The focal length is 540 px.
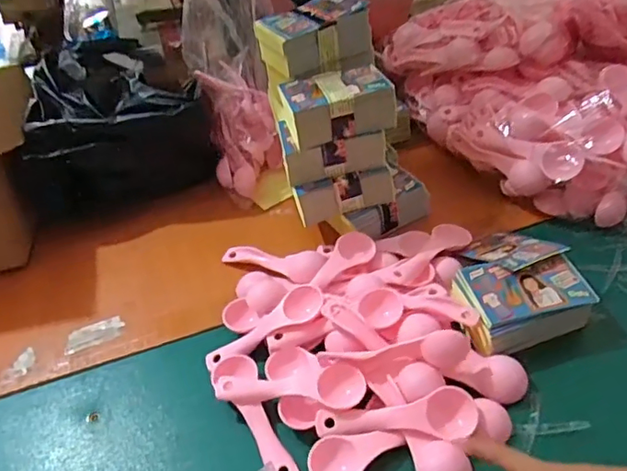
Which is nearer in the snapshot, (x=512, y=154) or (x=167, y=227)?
(x=512, y=154)

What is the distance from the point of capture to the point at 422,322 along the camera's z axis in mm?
429

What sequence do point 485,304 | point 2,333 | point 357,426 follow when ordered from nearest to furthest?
point 357,426 → point 485,304 → point 2,333

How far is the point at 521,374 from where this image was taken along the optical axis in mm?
409

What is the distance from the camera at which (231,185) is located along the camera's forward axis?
61.2 centimetres

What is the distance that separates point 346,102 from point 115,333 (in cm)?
29.2

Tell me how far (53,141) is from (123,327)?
0.696ft

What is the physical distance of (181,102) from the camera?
555mm

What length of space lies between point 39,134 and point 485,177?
1.532ft

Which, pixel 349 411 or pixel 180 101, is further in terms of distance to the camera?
pixel 180 101

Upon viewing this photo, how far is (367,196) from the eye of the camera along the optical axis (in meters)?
0.523

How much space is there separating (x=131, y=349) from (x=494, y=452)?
1.024ft

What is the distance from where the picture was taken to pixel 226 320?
1.537 ft

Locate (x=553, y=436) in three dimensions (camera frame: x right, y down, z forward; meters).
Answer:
(0.170, 0.142, 0.381)

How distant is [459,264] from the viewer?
50.3 cm

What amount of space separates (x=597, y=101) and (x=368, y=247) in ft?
0.800

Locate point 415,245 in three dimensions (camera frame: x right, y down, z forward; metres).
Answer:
(0.097, 0.009, 0.516)

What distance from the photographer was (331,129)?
0.473 meters

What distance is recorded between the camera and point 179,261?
54.9 centimetres

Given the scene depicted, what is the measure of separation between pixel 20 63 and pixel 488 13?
1.839 ft

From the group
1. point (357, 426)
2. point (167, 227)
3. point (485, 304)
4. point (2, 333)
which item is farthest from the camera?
point (167, 227)

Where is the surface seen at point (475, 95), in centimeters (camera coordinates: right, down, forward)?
(17.9, -15.5, 59.6)
